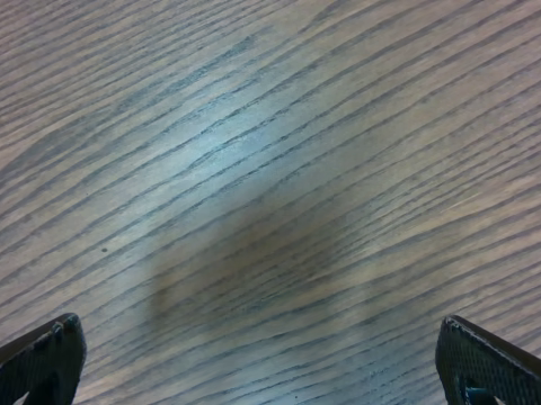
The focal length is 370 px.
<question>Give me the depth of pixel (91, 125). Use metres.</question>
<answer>The depth is 0.17 m.</answer>
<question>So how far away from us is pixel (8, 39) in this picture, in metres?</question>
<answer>Depth: 0.17 m.</answer>
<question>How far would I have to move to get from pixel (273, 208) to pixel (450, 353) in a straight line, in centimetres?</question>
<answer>~10 cm</answer>
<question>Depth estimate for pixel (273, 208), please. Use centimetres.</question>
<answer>That's 18 cm.</answer>
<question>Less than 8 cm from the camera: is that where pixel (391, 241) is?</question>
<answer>no</answer>
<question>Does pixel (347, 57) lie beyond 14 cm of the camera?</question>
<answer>yes</answer>
